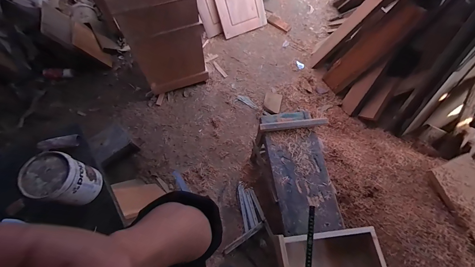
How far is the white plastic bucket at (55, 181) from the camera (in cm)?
60.3
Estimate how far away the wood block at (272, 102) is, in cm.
179.0
